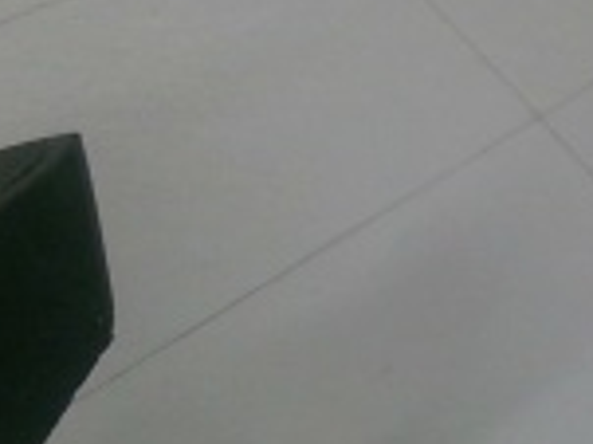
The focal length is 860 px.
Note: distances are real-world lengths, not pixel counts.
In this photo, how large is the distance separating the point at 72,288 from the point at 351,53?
15.1 centimetres

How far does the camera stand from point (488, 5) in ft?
0.781

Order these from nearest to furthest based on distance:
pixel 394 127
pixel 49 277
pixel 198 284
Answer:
pixel 49 277 → pixel 198 284 → pixel 394 127

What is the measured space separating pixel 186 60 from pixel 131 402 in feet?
0.288

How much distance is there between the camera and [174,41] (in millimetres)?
224

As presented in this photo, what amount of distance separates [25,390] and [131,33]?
6.18 inches

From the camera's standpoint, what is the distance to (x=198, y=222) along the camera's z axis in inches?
7.80

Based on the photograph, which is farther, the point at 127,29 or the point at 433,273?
the point at 127,29

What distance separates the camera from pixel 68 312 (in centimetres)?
8.7

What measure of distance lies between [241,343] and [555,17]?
13.2 cm

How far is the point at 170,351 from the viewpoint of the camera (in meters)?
0.182

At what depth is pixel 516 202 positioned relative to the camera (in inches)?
8.10

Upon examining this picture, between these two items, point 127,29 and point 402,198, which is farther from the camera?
point 127,29

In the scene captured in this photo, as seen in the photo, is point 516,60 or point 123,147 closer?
point 123,147

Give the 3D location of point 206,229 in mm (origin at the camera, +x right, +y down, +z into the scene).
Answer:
(-19, 2, 197)

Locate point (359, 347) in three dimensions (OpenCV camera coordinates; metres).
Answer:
(0.014, 0.027, 0.184)

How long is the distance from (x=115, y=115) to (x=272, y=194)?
1.62 inches

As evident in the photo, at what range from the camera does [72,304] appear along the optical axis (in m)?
0.088

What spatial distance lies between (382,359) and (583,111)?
0.092 metres

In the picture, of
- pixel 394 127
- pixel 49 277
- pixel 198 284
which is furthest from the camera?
pixel 394 127

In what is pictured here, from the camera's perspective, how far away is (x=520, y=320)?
0.622 ft

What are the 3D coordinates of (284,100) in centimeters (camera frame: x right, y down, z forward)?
(-0.2, -3.0, 21.7)

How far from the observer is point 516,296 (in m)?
0.192
